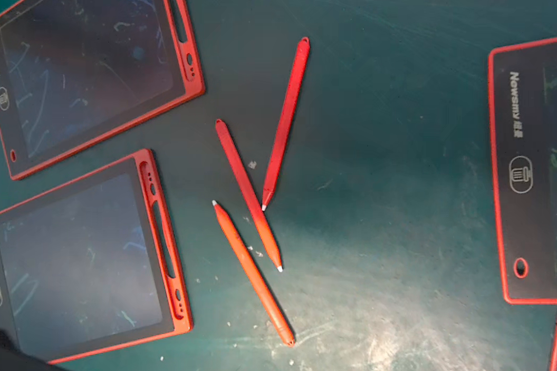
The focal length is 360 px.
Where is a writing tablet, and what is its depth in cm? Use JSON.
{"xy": [81, 265], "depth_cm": 31.4}
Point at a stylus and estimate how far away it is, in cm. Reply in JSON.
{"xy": [303, 46], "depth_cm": 25.1}
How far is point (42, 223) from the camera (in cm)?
32.7
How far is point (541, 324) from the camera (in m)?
0.216
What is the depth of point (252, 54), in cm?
26.4
